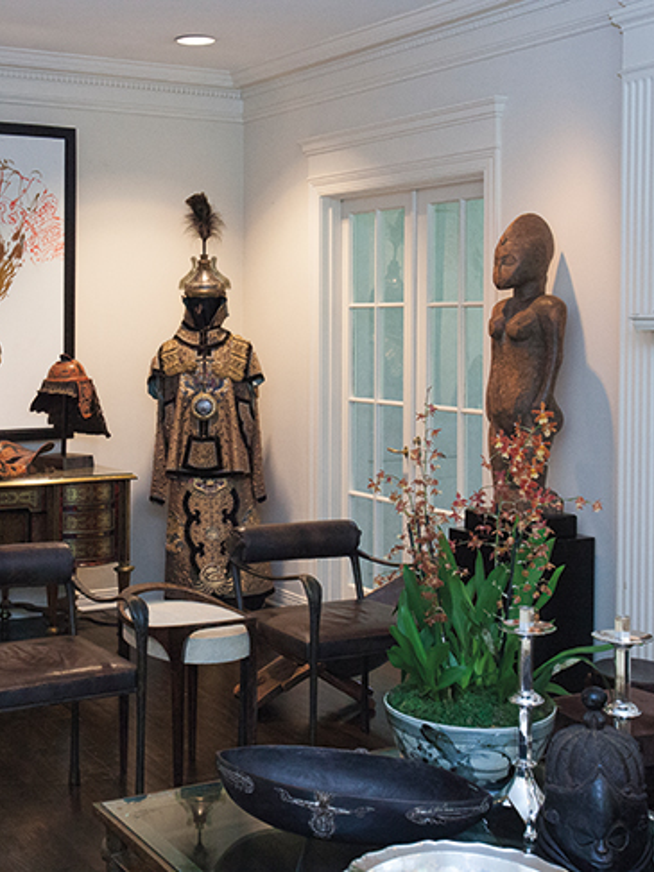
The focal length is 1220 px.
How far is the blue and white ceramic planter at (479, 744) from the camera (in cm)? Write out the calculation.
Edge pixels: (383, 709), (555, 719)
Physical size ≈ 34.3 cm
Apparent size = √((555 − 383)² + (719 − 709)²) = 172 px
Depth = focal length × physical size / apparent size = 1220 × 34.3 / 172 = 243.3 cm
